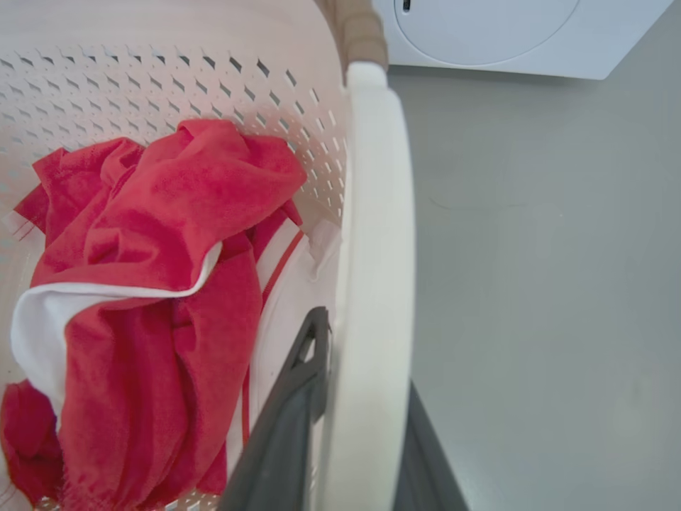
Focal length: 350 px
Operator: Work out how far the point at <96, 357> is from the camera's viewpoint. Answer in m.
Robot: 0.121 meters
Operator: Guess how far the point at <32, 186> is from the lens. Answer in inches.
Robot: 8.5 inches
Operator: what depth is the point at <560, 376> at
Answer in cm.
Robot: 17.8 centimeters
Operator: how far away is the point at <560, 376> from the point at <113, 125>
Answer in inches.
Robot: 10.4 inches
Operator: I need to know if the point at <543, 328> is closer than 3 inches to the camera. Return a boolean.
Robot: False
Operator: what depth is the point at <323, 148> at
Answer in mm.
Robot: 145 millimeters
